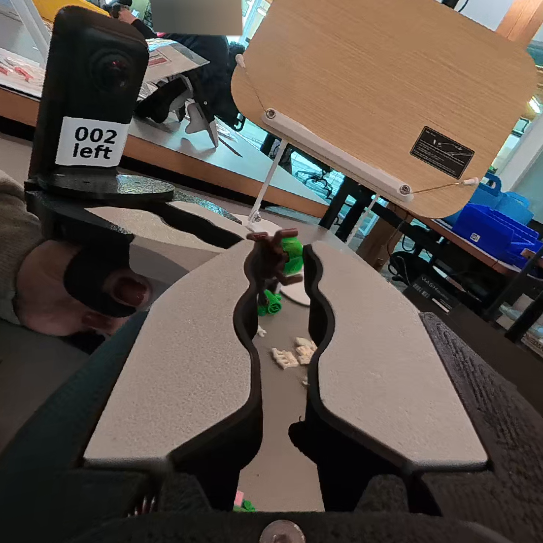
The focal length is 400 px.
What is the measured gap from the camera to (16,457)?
6.6 centimetres

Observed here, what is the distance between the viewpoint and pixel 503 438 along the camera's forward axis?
0.065 meters

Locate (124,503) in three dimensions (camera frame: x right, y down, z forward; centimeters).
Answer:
(-2.1, 3.4, 5.9)

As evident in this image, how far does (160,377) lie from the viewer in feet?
0.258

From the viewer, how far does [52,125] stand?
21.6 centimetres

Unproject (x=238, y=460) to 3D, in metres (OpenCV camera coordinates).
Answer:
(-0.006, 0.035, 0.074)

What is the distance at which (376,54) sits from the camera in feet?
1.609

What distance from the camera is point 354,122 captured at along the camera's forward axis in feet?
1.631

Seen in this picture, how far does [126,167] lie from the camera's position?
599 mm

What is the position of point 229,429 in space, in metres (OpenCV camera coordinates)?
(-0.007, 0.027, 0.069)

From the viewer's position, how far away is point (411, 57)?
485 mm

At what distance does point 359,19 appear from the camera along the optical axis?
491 mm
